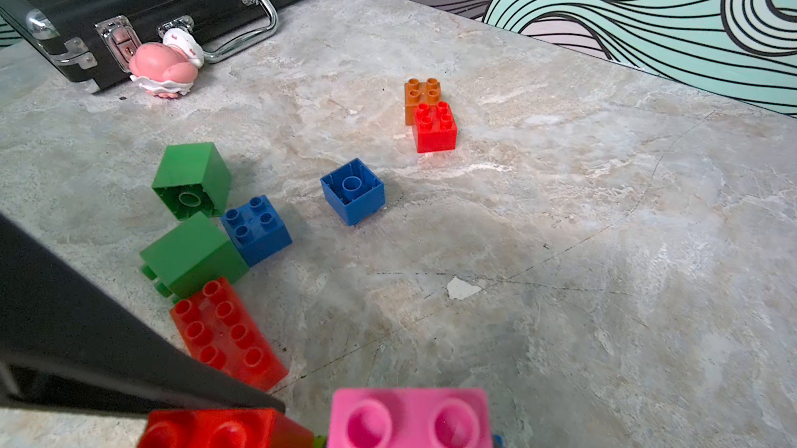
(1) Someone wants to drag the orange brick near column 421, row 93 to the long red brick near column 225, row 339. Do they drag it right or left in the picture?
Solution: left
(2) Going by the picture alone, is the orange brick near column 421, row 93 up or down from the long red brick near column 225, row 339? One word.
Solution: up
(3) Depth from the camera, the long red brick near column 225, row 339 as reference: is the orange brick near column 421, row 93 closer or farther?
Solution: farther
